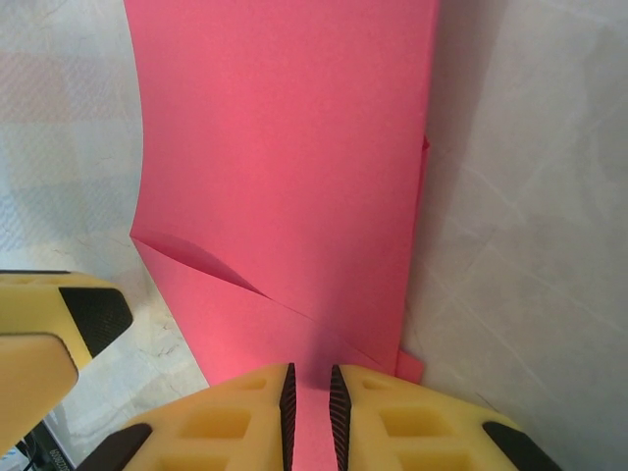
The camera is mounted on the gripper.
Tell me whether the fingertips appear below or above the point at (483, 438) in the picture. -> Above
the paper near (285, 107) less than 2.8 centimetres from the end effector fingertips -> No
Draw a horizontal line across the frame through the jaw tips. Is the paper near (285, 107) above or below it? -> Above
